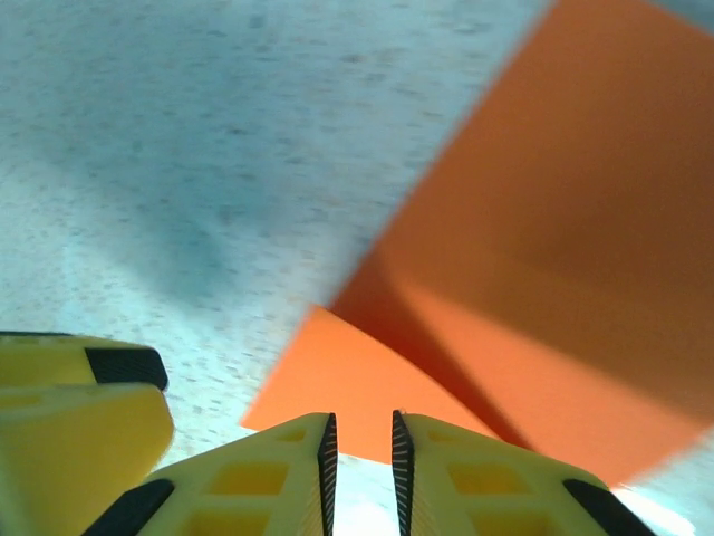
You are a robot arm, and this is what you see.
Prompt: Quick one: pixel (413, 32) nearer the lens than pixel (281, 135)?
Response: Yes.

Prompt: How far does the camera sit from pixel (302, 27) (millimetres)? Number only.
Response: 145

Prompt: checking depth order, pixel (432, 277) or pixel (264, 296) nearer the camera?
Response: pixel (432, 277)

Prompt: Give me the range from the camera to pixel (529, 77). Answer in millimetres. Number only.
Response: 112

Prompt: Estimate how far from the lens pixel (639, 436) is. Answer in millimetres. Number only.
Response: 110

Prompt: Pixel (413, 32) to pixel (529, 77), how far (millimetres)? Number only.
Response: 37

